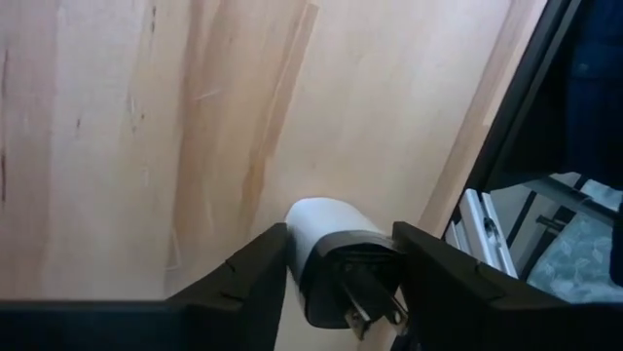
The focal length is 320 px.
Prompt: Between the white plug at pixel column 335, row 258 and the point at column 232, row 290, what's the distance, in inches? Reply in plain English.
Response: The Euclidean distance from the white plug at pixel column 335, row 258 to the point at column 232, row 290 measures 1.3 in.

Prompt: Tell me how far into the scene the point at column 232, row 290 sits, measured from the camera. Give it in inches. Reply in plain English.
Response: The point at column 232, row 290 has a depth from the camera of 2.4 in.

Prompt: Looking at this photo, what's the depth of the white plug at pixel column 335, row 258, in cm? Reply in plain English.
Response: In this image, the depth of the white plug at pixel column 335, row 258 is roughly 8.7 cm.

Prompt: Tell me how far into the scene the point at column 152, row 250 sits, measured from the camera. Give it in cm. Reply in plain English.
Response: Relative to the camera, the point at column 152, row 250 sits at a depth of 10.0 cm.

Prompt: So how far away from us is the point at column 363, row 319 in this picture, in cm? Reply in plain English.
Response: The point at column 363, row 319 sits 8.4 cm from the camera.

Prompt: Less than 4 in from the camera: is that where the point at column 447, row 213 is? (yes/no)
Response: No.

